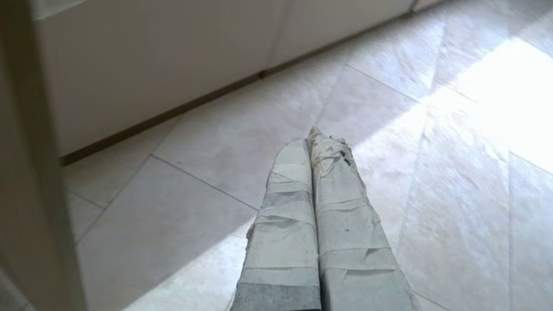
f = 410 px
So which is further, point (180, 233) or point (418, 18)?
Point (418, 18).
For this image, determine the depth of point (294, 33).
122 cm.
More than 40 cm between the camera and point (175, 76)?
Yes.
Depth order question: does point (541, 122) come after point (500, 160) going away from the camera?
Yes.
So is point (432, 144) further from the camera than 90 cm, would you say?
Yes.
